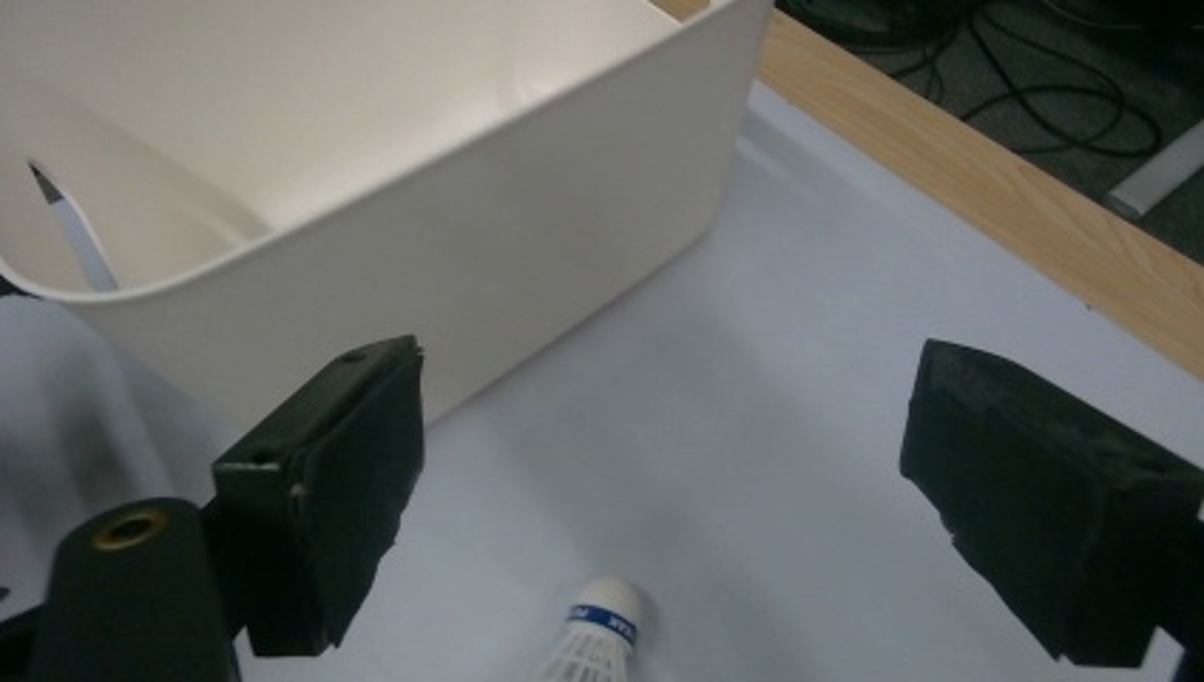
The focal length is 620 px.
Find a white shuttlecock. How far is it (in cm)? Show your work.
Pixel: (594, 646)
Endpoints: (566, 626), (635, 643)
Apparent size = sqrt((635 - 566)**2 + (643 - 626)**2) = 71 px
Real size ~ 2.5 cm
Depth = focal length * real size / apparent size = 620 * 2.5 / 71 = 21.8 cm
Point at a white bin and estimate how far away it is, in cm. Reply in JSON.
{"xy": [356, 171], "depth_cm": 34.8}
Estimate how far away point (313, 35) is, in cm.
29.5
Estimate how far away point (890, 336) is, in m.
0.302
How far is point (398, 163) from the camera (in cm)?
35.7
